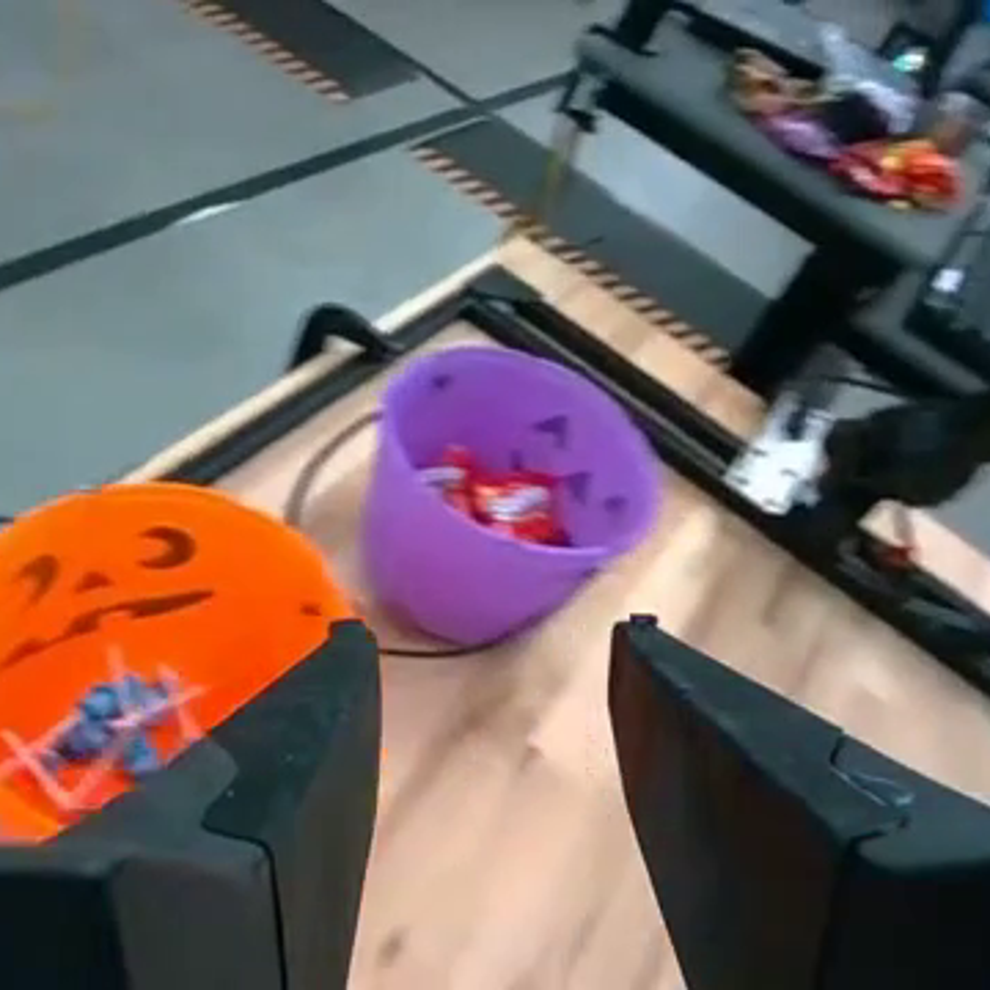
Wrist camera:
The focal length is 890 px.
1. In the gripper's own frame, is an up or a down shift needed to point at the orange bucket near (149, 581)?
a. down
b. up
a. down
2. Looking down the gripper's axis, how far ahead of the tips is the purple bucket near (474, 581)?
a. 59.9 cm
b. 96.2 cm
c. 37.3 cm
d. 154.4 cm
c. 37.3 cm
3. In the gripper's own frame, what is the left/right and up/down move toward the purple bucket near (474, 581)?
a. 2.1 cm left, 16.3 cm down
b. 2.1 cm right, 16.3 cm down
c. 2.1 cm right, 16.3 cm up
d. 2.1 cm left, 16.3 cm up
b. 2.1 cm right, 16.3 cm down
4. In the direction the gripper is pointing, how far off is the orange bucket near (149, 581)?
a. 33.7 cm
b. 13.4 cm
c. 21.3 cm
a. 33.7 cm
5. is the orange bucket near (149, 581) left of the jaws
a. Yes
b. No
a. Yes
